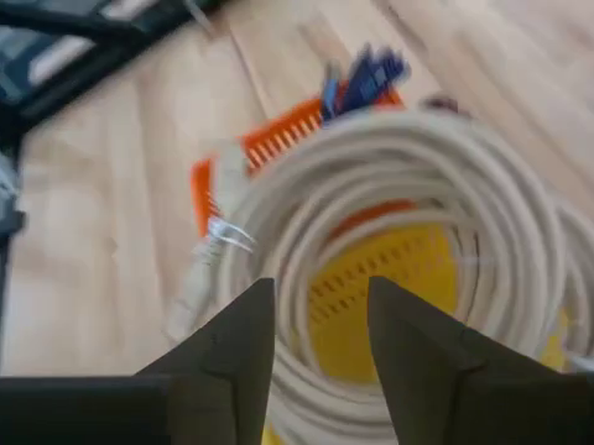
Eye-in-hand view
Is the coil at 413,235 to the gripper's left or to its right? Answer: right
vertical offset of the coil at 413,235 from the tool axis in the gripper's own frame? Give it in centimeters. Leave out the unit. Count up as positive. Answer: -2.1
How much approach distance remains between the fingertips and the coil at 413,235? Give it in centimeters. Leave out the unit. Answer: 9.5
